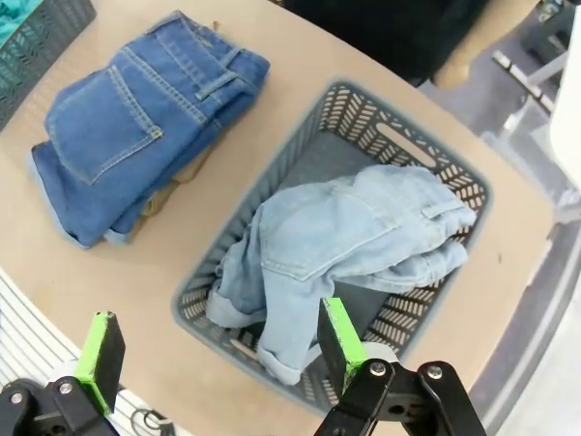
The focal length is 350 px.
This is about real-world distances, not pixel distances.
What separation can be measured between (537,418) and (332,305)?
1626mm

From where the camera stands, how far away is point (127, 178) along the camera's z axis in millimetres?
365

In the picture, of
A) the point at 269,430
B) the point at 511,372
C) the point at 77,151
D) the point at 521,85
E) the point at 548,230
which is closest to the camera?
the point at 77,151

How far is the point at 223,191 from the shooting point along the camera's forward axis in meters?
0.448

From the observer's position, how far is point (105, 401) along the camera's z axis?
3.54 inches

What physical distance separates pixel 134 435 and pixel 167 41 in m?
0.667

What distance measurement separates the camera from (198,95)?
0.396 metres

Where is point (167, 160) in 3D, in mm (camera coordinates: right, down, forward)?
(-139, -65, 377)

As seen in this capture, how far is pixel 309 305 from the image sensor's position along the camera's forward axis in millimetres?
285

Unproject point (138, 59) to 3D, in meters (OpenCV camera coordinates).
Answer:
(-0.198, -0.209, 0.397)

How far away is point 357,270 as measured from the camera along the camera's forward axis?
11.95 inches

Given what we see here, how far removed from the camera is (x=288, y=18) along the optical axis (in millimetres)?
488

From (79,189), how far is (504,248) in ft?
1.954

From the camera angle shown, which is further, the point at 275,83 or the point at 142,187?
the point at 275,83

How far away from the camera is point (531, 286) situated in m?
1.379

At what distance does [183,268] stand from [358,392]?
381mm

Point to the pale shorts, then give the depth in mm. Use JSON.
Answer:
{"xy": [349, 233], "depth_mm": 301}

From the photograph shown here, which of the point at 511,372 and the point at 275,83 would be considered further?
the point at 511,372
